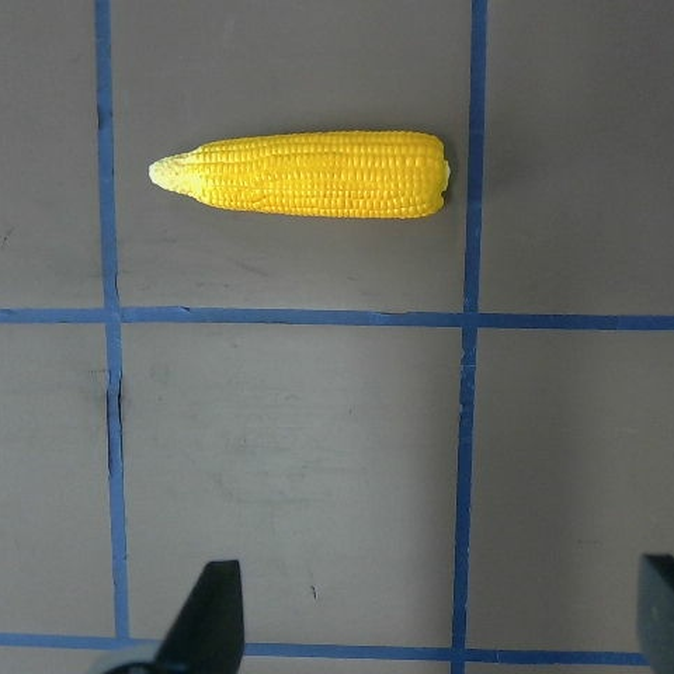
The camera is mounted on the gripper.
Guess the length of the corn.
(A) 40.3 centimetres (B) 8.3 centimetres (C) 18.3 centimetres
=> C
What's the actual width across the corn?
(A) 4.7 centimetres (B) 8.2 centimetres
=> A
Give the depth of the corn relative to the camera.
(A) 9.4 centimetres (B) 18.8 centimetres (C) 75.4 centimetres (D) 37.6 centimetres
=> D
